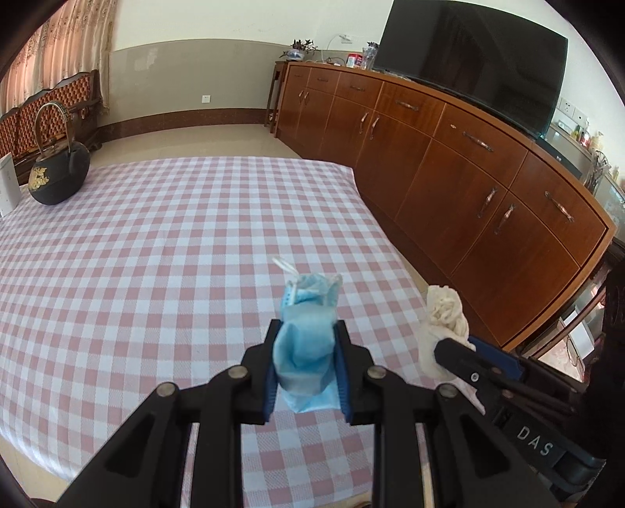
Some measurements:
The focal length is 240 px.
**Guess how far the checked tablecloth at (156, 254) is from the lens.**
It's roughly 0.221 meters from the lens.

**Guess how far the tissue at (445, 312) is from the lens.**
It's roughly 0.135 meters from the lens.

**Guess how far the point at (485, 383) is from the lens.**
It's roughly 0.082 meters from the lens.

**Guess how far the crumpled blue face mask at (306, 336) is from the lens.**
It's roughly 0.088 meters from the lens.

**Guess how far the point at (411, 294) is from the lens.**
It's roughly 0.250 meters from the lens.

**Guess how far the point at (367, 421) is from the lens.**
It's roughly 0.065 meters from the lens.

